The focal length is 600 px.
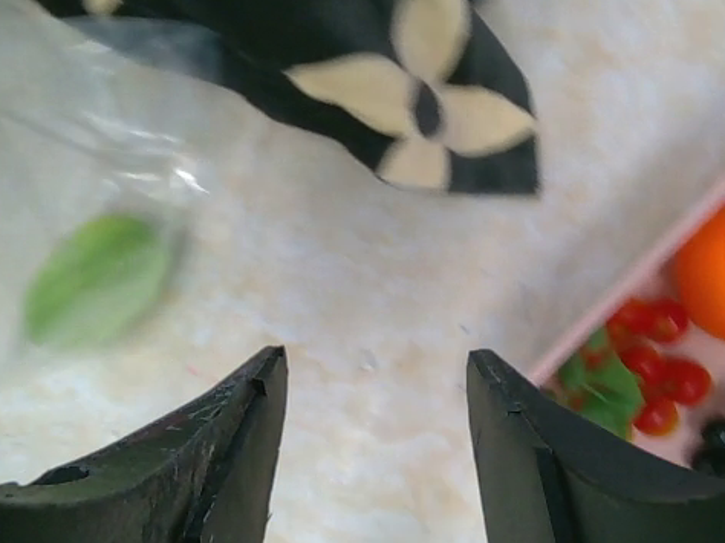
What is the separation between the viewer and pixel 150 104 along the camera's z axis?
413 millimetres

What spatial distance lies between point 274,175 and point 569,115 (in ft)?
0.617

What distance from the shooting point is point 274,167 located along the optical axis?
0.390 meters

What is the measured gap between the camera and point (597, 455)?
0.077 m

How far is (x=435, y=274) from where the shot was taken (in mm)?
362

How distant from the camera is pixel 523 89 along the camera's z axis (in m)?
0.356

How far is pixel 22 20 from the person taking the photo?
44.1 centimetres

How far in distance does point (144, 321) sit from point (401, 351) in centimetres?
16.9

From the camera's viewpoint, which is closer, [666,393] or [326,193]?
[666,393]

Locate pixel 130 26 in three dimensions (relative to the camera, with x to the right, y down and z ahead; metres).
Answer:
(-0.130, -0.137, 0.340)

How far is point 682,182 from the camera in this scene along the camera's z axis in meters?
0.340

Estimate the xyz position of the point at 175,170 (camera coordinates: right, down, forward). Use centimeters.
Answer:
(-12.4, -6.7, 40.4)

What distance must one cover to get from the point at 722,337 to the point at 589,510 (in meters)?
0.275

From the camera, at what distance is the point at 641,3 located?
1.168 feet

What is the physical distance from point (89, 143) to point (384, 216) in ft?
0.700

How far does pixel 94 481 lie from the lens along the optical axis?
0.223 feet

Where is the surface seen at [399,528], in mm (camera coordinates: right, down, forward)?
(22, 150, 349)

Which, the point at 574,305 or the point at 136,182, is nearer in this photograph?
the point at 574,305

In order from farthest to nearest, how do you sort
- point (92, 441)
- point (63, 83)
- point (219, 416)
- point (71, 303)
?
point (63, 83) → point (92, 441) → point (71, 303) → point (219, 416)

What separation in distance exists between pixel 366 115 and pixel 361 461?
20.0 centimetres

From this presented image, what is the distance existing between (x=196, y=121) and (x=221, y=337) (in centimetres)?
14.5

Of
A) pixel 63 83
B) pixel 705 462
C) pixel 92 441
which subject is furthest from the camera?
pixel 63 83

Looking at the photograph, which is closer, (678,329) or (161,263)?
(678,329)
